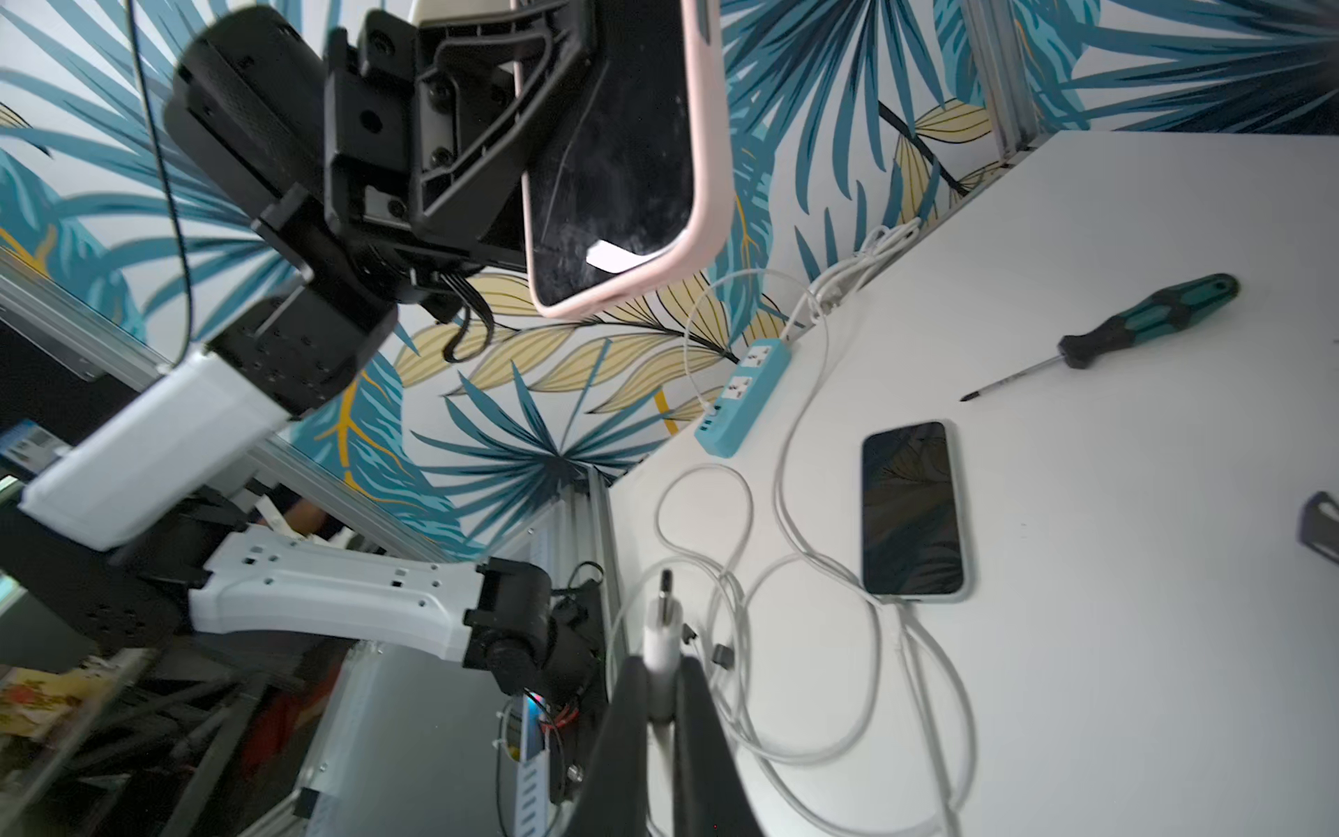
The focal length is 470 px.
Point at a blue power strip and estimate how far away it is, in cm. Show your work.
Location: (736, 408)
Edge pixels: (708, 453), (779, 340)
Size in the image = √((779 - 708)² + (453 - 340)²) = 133 px
Actual size ≈ 16.4 cm
Distance from the camera = focal length · actual size / size in the image = 470 · 16.4 / 133 = 58.0 cm
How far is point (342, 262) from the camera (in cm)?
22.5
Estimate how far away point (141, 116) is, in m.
0.467
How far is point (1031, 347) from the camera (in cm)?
40.9
